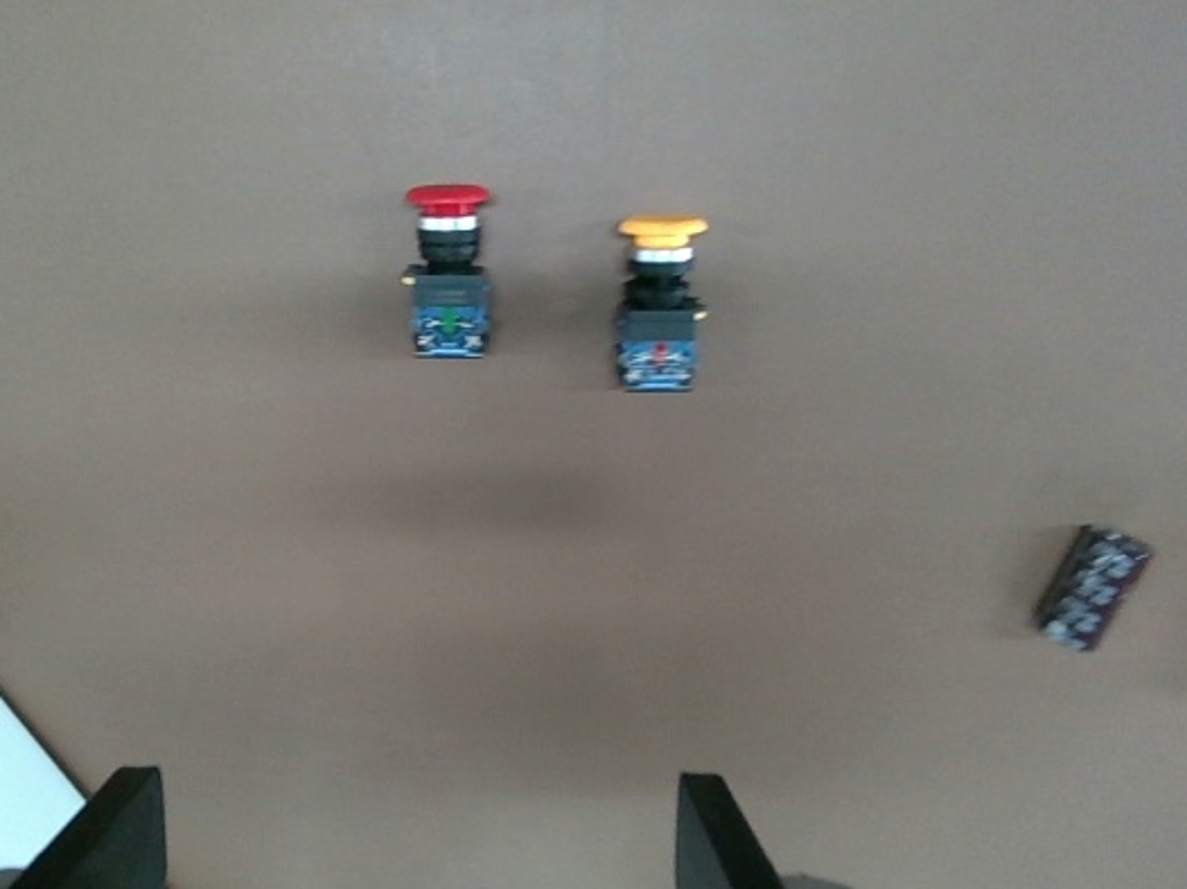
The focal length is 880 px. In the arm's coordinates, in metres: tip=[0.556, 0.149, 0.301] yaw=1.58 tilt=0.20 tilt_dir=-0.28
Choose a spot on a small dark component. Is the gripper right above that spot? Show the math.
Small dark component: at (1088, 590)
Spot straight below the gripper: (492, 413)
Offset right in the image ≈ 0.309 m
Offset up in the image ≈ -0.088 m
Image right, in the arm's axes = (cos(yaw), sin(yaw)) = (cos(1.58), sin(1.58)) = (-0.009, 1.000)
Image up, in the arm's axes = (-sin(yaw), cos(yaw)) = (-1.000, -0.009)
Move = offset right × image right + offset up × image up = 0.309 × (-0.009, 1.000) + (-0.088) × (-1.000, -0.009) = (0.085, 0.310) m
Target = tip + move = (0.556, 0.149) + (0.085, 0.310) = (0.641, 0.459) m
Distance to move = √(0.085² + 0.310²) = 0.321 m
Lined up (within 0.02 m)? 0.321 ≥ 0.02, so no
